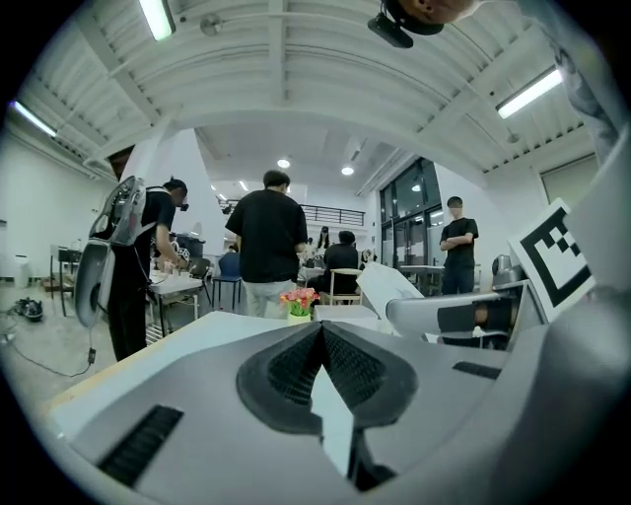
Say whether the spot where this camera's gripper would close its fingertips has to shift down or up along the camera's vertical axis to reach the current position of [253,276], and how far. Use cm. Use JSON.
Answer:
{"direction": "down", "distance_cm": 12.1}

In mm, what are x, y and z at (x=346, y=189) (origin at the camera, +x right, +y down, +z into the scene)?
(1462, -3068, 7436)

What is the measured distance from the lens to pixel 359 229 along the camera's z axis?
7207 millimetres

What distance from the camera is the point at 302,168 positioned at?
6.583 m

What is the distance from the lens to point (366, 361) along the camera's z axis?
0.070 m

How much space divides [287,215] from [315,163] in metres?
6.394

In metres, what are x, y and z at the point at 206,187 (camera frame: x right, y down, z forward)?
(-3.082, -1.663, 3.361)

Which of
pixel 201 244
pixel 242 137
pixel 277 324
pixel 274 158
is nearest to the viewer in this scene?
pixel 277 324

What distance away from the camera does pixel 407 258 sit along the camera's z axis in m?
4.677

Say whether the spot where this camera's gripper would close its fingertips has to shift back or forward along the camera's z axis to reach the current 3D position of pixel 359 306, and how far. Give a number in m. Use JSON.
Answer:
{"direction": "forward", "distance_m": 0.629}

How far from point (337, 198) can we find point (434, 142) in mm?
5971

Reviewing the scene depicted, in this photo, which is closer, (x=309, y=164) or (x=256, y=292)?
(x=256, y=292)

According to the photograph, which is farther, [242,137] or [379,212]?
[379,212]

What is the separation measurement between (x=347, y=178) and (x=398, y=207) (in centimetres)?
303.2

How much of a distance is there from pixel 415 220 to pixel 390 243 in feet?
4.864

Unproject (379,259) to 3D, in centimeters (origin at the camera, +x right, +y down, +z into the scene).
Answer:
(263.6, 50.9, 621.4)

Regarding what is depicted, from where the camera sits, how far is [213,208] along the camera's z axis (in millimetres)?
3920

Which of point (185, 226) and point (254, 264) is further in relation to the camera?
point (185, 226)

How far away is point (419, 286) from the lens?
2.460m

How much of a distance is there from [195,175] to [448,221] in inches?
241.86

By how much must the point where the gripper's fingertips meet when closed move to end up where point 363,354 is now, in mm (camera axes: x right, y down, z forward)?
(17, 7, -38)

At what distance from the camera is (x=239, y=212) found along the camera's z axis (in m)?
0.949

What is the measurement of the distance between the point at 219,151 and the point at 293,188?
13.165 ft

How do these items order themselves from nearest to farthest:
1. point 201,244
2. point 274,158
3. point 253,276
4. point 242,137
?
point 253,276 → point 201,244 → point 242,137 → point 274,158

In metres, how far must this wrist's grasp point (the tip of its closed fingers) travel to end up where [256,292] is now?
0.904

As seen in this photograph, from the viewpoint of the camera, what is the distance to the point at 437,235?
3.571 metres

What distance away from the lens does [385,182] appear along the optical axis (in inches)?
233.36
